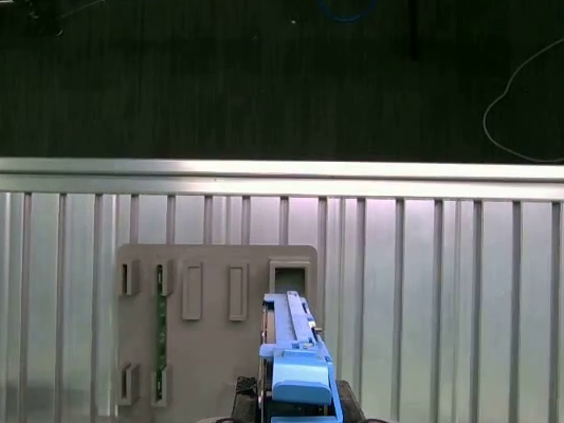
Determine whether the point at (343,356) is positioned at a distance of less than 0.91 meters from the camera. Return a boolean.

true

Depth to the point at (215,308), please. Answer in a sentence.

The z-distance from the camera to the point at (215,308) is 424 millimeters.

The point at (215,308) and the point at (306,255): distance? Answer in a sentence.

The real-world distance between the point at (215,308) and the point at (306,255) is approximately 107 millimeters.

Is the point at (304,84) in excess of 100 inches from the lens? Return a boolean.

false

